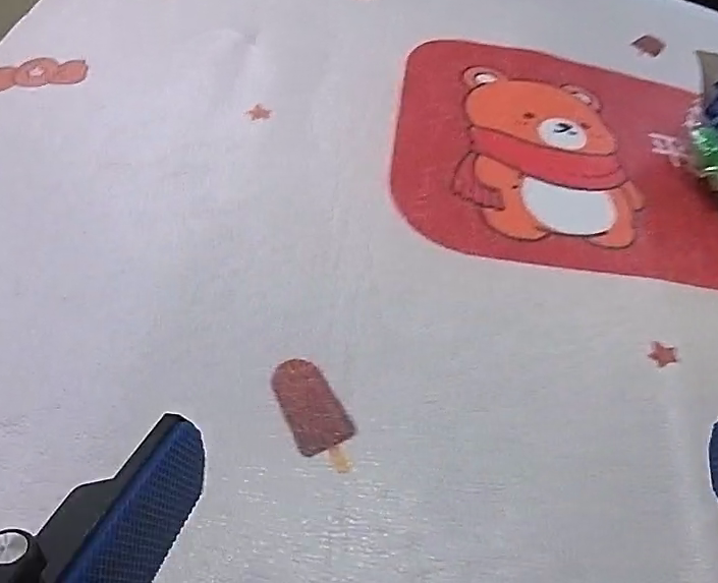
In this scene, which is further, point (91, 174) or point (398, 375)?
point (91, 174)

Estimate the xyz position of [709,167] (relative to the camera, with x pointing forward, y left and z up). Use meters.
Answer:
(0.286, -0.182, 0.063)

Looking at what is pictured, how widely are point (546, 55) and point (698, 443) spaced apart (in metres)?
0.262

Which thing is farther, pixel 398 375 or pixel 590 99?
pixel 590 99

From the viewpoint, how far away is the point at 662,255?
0.874 feet

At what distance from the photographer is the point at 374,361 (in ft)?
0.730

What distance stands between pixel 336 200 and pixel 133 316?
0.100 meters

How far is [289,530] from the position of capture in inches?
7.23

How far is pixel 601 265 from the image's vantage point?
260 mm

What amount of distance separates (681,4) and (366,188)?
0.400 metres

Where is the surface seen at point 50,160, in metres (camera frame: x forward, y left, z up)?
(0.264, 0.146, 0.057)

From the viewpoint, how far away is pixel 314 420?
8.14 inches

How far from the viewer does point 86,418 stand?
0.648 ft

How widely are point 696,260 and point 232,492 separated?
227 mm

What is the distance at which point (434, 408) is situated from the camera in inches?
8.38

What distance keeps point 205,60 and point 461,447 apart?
0.243 m

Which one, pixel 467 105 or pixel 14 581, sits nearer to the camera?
pixel 14 581

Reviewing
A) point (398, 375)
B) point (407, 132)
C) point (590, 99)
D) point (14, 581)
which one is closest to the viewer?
point (14, 581)

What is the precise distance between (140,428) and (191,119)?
0.520ft

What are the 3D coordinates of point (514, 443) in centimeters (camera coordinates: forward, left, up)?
(20.7, -5.2, -5.3)

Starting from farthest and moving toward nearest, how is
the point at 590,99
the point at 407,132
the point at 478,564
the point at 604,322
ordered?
the point at 590,99 → the point at 407,132 → the point at 604,322 → the point at 478,564

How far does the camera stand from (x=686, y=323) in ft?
0.798

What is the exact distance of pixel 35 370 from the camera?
205 mm
